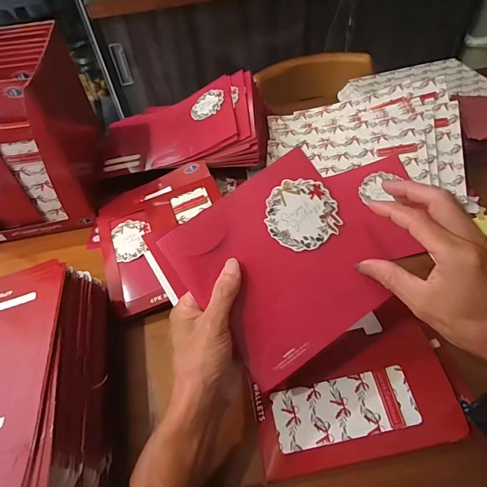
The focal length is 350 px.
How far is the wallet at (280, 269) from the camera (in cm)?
34.3
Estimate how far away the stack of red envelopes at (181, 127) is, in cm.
62.5
